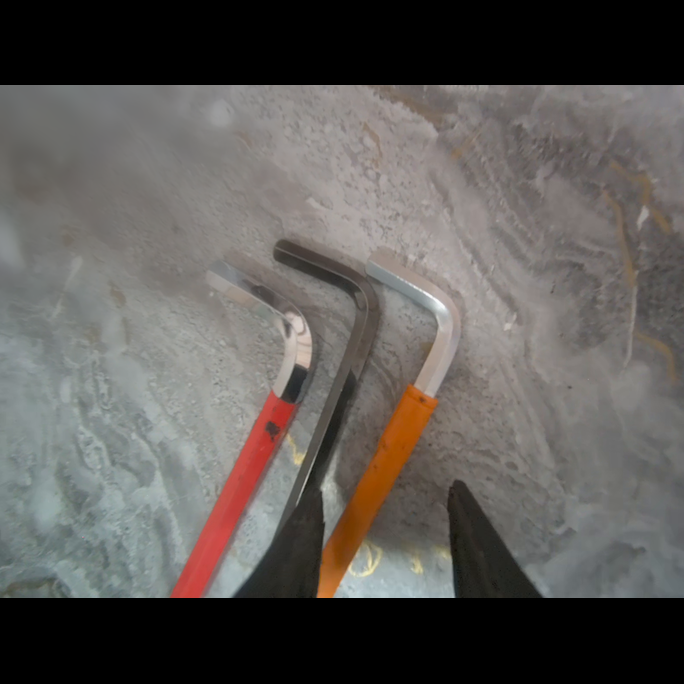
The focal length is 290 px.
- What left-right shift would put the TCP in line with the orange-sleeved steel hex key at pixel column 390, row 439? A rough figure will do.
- right 4 mm
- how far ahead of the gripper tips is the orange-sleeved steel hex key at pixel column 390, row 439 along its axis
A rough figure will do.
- ~11 mm
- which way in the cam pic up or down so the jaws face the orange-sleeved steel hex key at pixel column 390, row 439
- up
